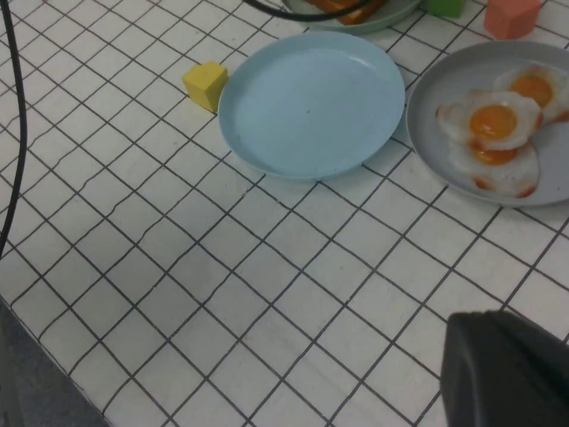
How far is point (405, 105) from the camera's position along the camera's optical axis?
533mm

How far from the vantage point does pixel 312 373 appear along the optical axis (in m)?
0.42

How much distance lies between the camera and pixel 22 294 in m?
0.50

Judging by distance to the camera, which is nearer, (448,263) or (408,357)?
(408,357)

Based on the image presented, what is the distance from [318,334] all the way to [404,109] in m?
0.24

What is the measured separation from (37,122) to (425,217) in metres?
0.45

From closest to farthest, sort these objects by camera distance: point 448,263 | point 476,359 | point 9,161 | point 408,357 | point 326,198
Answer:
point 476,359
point 408,357
point 448,263
point 326,198
point 9,161

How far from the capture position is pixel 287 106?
565 mm

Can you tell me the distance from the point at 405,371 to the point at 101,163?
1.215 feet

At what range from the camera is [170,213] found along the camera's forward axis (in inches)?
20.54

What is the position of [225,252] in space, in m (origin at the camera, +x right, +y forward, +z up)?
(-0.054, 0.491, -0.036)

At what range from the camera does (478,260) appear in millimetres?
451

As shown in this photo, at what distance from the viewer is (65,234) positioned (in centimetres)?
52.8

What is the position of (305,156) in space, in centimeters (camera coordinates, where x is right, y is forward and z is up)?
(2.1, 52.9, 5.6)

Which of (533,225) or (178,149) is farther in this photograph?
(178,149)

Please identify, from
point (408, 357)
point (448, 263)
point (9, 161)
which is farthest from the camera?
point (9, 161)

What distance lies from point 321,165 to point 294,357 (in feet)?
0.61

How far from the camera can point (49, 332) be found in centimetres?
47.6

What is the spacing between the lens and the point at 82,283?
1.628 ft

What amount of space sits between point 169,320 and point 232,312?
5.6 centimetres

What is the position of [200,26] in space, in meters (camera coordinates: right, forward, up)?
(-0.102, 0.654, 0.226)

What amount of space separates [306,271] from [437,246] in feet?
0.37

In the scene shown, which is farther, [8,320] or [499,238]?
[8,320]
